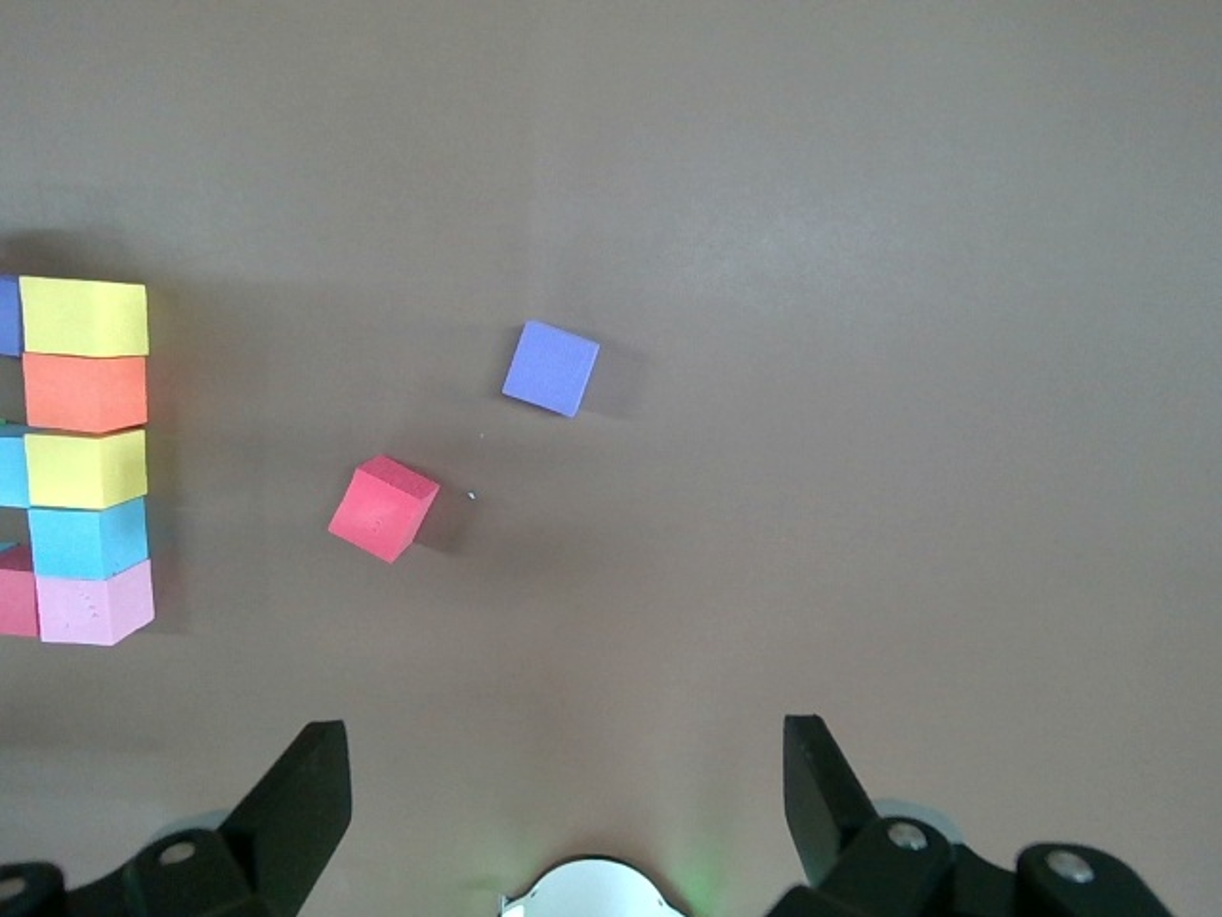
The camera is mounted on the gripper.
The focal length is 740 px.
Query: Which way, left or right, should the light blue block @ (79, 543) be dragged across the image to reach the violet-looking cube @ (554, 358)?
Result: Right
Query: The violet-looking cube @ (554, 358) stays where it is. Does the orange block @ (73, 392) need to be moved left or right to reach it?
Result: Right
Query: To reach the violet-looking cube @ (554, 358), does the yellow block @ (69, 316) need to go left or right, judging by the image?
Result: Right
Query: From the light blue block @ (79, 543), is the violet-looking cube @ (554, 358) down or up in the frame?
Result: Up
Query: The light blue block @ (79, 543) doesn't move. Which direction in the frame, up or down, does the yellow block @ (69, 316) have to travel to reach it?
Result: Down
Query: With the orange block @ (73, 392) as the reference, is the light blue block @ (79, 543) down or up on screen?
Result: Down
Query: Is the violet-looking cube @ (554, 358) less broad than 0.04 metres? Return a boolean.
Result: False
